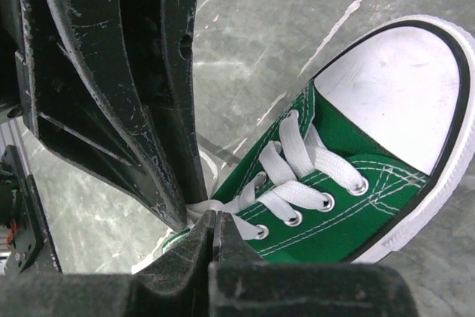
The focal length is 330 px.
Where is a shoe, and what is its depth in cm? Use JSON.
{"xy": [345, 179], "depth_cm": 14.5}
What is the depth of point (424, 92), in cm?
13.3
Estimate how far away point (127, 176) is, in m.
0.153
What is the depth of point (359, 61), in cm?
14.8
